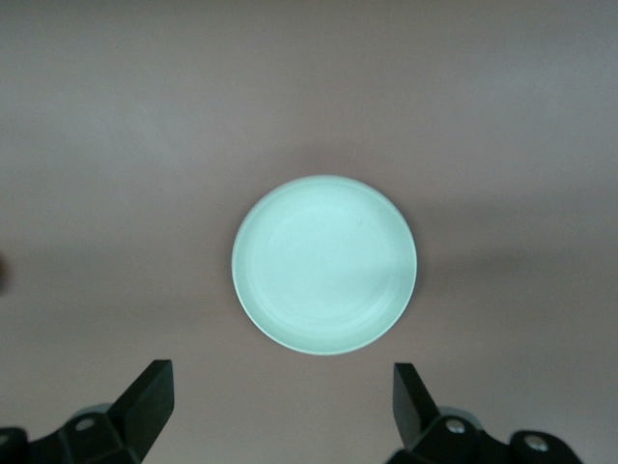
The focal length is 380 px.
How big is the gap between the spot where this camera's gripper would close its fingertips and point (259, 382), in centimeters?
39.7

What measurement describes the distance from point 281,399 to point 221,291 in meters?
0.180

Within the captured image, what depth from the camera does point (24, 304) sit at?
51.2 cm

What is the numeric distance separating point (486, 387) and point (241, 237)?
0.395 metres

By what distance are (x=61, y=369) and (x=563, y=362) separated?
70.5 centimetres

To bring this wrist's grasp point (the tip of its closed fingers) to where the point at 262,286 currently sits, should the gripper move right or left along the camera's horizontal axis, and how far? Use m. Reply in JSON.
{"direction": "left", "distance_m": 0.053}

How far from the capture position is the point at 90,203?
48.2cm

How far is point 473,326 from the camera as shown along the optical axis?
50.1cm

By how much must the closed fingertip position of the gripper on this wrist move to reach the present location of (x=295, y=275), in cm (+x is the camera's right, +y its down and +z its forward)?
(-0.9, -0.5, 32.2)

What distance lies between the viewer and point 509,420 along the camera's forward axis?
1.729 ft

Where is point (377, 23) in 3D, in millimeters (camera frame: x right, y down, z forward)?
(76, -243, 430)

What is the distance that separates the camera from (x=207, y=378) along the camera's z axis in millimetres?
527

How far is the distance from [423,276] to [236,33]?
379 millimetres

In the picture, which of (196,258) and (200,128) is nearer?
(200,128)

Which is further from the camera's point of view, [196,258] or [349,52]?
[196,258]

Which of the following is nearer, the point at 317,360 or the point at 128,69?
the point at 128,69

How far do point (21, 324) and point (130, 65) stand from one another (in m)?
0.386

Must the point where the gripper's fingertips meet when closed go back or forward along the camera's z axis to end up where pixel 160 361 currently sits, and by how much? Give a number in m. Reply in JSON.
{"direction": "back", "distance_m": 0.020}

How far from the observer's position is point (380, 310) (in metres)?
0.489

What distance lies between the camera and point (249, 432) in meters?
0.543

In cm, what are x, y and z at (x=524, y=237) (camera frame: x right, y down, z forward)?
(27.3, 0.5, 47.5)

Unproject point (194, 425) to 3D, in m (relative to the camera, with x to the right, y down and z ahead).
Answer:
(-0.171, 0.281, 0.543)

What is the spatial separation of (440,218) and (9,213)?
0.562m

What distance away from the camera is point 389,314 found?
48.7cm

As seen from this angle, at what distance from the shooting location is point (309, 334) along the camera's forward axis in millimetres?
494
